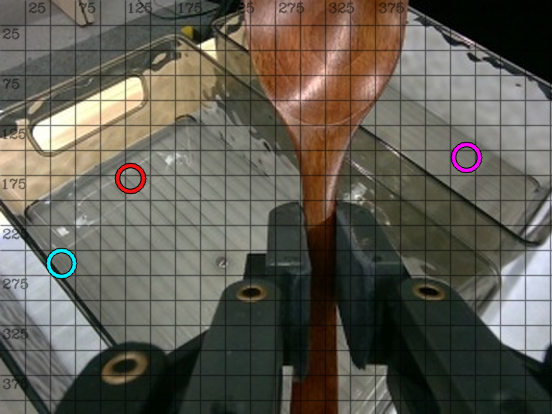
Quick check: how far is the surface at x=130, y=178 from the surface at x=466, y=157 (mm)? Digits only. 285
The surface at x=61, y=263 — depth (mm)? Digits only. 246
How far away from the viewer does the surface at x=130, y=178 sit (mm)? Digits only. 289
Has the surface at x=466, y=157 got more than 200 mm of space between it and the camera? yes
